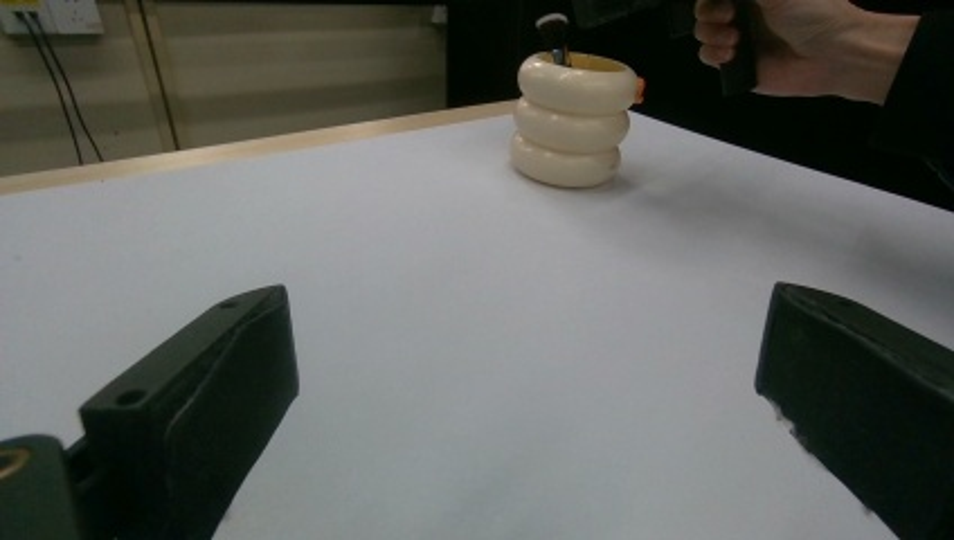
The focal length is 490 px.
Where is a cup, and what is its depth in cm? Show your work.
Position in the image: (570, 118)
Edges: (513, 113), (627, 126)
Size in pixels = sqrt((627 - 513)^2 + (126 - 113)^2) = 115 px
Real size: about 9.8 cm
Depth = focal length * real size / size in pixels = 490 * 9.8 / 115 = 41.8 cm
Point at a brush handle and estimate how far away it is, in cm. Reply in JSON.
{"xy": [741, 79], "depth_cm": 37.3}
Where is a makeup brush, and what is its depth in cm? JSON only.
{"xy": [554, 25], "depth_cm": 42.1}
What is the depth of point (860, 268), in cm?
36.1
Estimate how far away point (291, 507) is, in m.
0.173
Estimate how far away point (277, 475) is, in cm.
18.3
